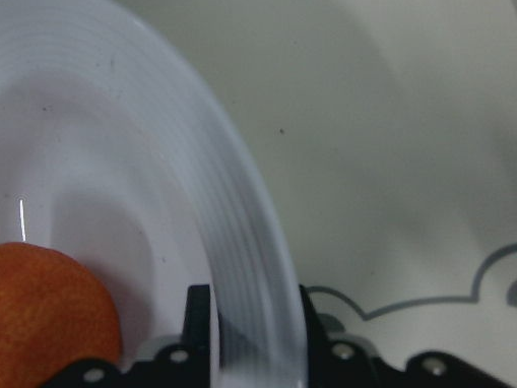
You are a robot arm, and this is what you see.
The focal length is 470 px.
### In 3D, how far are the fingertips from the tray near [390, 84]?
91 mm

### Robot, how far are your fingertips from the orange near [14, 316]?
80 mm

